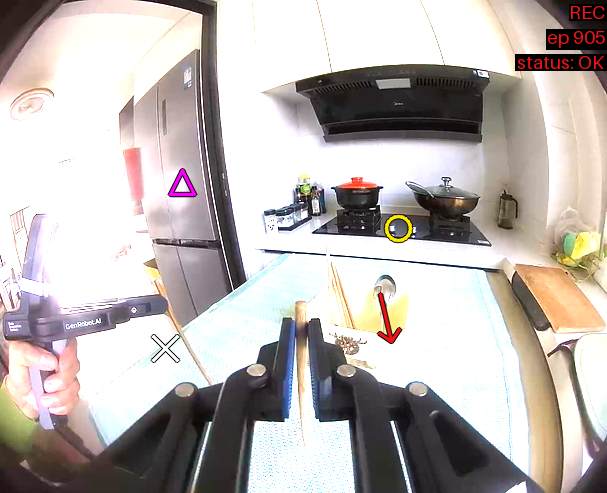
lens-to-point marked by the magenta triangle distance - 41.7 in
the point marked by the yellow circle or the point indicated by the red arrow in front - the point indicated by the red arrow
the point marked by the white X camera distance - 18.4 in
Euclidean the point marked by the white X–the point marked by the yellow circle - 37.5 in
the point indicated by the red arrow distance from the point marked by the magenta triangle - 46.8 in
